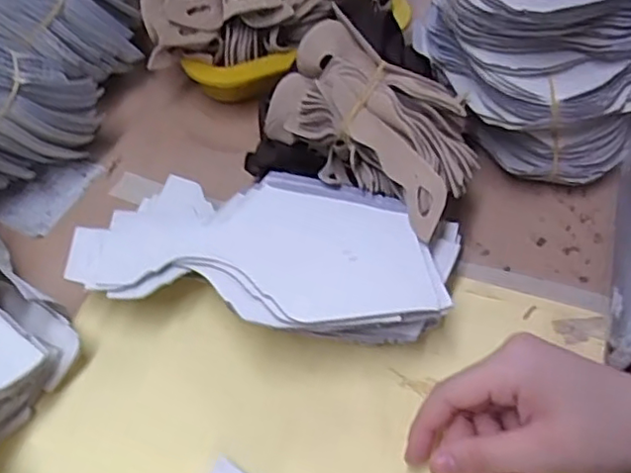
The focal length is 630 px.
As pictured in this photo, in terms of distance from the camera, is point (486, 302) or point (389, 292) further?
point (486, 302)

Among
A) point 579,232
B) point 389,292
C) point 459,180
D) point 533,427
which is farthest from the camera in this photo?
point 579,232

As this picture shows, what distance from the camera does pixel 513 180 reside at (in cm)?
45.3

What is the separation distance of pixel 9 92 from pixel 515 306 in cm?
34.4

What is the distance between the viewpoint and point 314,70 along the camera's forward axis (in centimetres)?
42.4

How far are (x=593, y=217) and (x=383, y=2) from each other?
241 millimetres

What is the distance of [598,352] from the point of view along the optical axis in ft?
1.26

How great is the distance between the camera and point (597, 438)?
298 millimetres

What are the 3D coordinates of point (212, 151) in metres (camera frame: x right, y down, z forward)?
(-0.078, -0.064, 0.480)

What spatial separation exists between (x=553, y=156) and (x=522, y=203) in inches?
1.50

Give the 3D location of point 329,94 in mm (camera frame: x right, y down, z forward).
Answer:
(9, -88, 390)

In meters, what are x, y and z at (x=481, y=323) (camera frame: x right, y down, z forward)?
(0.103, 0.054, 0.393)

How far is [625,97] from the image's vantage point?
42.0cm

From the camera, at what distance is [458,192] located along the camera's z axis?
0.39 meters

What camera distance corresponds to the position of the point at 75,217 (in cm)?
44.4

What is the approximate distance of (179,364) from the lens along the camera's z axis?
1.234 feet

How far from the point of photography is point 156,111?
503mm

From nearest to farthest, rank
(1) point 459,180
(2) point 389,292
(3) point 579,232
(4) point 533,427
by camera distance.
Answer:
(4) point 533,427 → (2) point 389,292 → (1) point 459,180 → (3) point 579,232

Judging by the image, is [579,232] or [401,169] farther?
[579,232]

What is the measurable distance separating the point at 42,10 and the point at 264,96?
0.17 metres

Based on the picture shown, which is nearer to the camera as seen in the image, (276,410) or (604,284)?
(276,410)

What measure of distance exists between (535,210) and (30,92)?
1.135ft

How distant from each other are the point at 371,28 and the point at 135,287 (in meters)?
0.26
